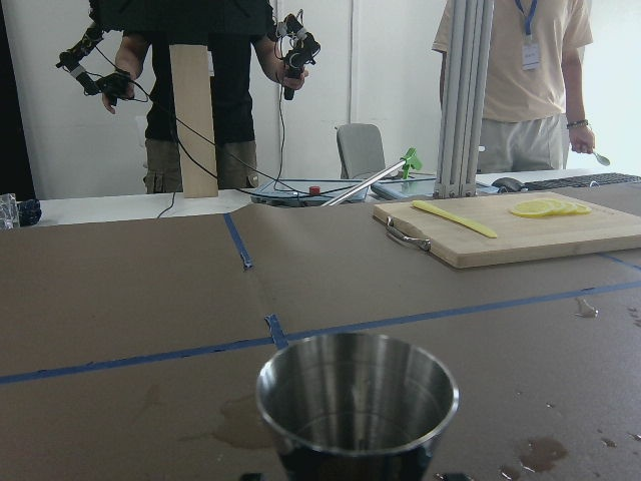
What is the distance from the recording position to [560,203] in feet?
2.182

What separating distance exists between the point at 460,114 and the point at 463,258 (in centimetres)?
35.7

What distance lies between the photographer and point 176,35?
1.158 meters

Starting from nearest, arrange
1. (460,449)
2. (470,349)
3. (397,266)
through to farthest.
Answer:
(460,449) → (470,349) → (397,266)

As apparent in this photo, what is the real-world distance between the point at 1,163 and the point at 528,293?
2.366 meters

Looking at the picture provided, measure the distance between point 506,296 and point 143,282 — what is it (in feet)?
1.162

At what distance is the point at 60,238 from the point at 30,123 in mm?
1971

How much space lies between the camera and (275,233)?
627mm

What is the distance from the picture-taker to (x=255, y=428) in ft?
0.876

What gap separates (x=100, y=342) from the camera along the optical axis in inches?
14.11

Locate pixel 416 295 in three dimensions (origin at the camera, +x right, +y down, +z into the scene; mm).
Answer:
(90, 49, 438)

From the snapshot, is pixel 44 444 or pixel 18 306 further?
pixel 18 306

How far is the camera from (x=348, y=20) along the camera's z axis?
2.576 metres

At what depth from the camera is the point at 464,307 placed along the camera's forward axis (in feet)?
1.360

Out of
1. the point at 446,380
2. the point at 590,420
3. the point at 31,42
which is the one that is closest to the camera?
the point at 446,380

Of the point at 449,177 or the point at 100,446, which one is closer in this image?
the point at 100,446

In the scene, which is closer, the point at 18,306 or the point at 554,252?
the point at 18,306

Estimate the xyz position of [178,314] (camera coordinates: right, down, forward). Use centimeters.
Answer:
(-12.3, 6.2, 40.4)

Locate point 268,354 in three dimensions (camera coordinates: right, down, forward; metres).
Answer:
(-0.038, 0.082, 0.342)

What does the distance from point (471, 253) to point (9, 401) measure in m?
0.422

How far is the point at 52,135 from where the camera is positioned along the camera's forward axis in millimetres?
2234

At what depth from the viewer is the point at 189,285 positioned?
463 millimetres

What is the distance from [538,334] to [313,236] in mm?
314
